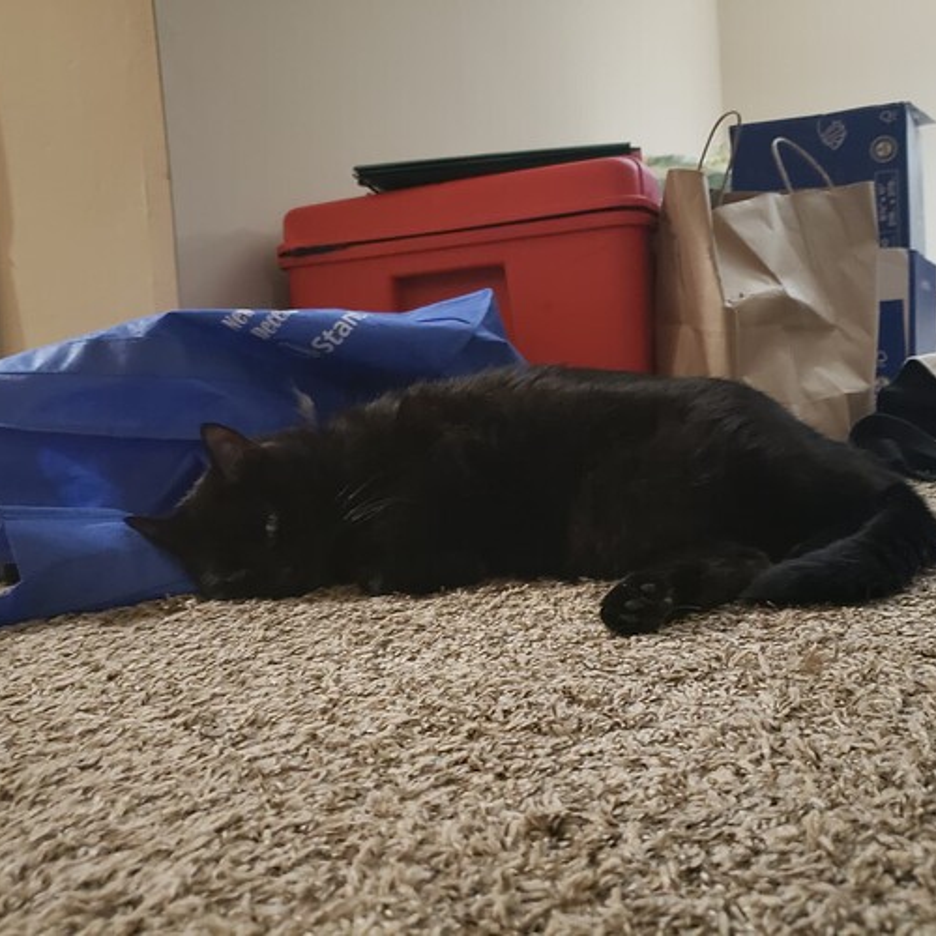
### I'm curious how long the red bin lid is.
roughly 0.50 meters

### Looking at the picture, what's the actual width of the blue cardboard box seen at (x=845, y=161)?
roughly 0.33 meters

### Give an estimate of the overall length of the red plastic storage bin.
roughly 0.50 meters

